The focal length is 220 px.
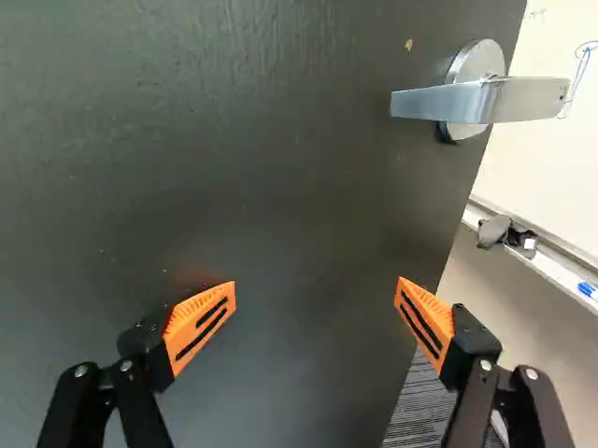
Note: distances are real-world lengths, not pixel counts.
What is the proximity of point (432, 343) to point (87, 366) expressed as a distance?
0.178m

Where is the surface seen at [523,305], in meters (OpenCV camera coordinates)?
(0.688, 0.232, 0.693)

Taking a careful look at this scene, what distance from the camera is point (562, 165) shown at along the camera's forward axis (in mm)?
487

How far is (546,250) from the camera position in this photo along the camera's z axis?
0.526 m

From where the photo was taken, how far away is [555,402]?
85mm

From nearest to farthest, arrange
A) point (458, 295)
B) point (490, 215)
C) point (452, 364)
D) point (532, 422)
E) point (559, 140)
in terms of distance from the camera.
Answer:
1. point (532, 422)
2. point (452, 364)
3. point (559, 140)
4. point (490, 215)
5. point (458, 295)

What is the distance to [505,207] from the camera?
0.637 meters

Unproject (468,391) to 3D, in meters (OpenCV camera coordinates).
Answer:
(0.068, 0.067, 0.091)

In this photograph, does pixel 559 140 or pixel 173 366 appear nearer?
pixel 173 366

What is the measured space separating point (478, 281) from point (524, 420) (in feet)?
3.187

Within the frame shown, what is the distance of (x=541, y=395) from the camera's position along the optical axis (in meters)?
0.088

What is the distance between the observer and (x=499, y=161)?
2.111ft

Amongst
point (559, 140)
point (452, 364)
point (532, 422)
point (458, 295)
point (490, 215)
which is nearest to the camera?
point (532, 422)

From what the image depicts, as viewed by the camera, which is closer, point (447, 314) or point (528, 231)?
point (447, 314)

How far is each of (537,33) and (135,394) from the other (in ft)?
3.021

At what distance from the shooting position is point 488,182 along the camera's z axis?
27.08 inches

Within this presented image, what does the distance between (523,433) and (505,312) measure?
3.014ft

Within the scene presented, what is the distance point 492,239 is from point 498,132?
32.5 cm

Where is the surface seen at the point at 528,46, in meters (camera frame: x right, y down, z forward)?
(0.549, -0.464, 0.524)

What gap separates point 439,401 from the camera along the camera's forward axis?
845 mm

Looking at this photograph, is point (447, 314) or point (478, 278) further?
point (478, 278)

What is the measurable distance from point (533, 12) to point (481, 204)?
1.601 feet

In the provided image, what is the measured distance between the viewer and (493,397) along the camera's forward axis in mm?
90
